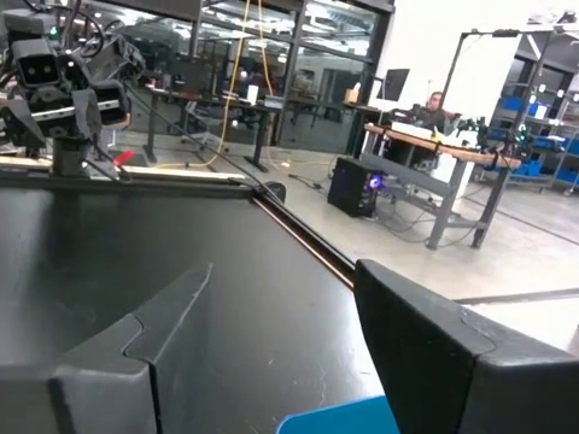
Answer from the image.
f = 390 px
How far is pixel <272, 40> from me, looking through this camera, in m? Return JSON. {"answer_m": 4.68}
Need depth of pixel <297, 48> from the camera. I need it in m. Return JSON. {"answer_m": 4.84}
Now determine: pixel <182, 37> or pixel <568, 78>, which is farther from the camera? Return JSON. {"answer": "pixel <568, 78>"}
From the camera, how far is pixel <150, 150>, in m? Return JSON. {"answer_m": 3.82}
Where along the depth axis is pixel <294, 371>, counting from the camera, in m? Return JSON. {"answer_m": 0.35}
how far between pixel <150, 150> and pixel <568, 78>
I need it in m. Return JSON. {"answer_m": 4.93}
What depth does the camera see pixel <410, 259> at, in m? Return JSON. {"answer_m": 2.95}
